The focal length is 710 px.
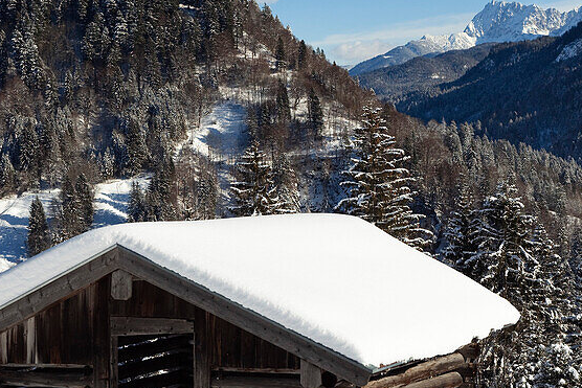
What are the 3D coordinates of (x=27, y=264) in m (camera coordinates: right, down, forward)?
(-3.39, 0.92, 9.40)

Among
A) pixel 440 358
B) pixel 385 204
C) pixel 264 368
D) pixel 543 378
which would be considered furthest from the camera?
pixel 385 204

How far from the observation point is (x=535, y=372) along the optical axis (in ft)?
103

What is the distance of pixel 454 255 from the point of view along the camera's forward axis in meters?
40.2

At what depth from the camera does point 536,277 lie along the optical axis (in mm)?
37015

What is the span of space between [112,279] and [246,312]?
6.88 ft

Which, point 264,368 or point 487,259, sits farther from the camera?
point 487,259

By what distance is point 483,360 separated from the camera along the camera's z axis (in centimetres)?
3441

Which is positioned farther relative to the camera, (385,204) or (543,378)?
(385,204)

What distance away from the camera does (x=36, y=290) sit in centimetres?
931

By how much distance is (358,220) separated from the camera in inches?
536

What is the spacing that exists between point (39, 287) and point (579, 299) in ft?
138

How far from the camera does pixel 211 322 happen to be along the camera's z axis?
8993mm

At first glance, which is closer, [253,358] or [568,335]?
[253,358]

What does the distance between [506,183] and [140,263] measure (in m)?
31.5

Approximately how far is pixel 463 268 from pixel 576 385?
10918mm

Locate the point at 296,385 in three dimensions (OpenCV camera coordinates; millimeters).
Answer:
(74, 2363, 8651)

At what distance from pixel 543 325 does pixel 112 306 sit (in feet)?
113

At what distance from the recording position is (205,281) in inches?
328

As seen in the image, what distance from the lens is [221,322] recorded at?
29.4ft

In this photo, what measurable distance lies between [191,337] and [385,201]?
23.5 metres

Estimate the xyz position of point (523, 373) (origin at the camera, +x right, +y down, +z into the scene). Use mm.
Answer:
(10684, 8264, 31502)

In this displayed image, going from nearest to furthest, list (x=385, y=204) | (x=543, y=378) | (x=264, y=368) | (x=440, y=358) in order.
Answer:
(x=264, y=368) → (x=440, y=358) → (x=543, y=378) → (x=385, y=204)
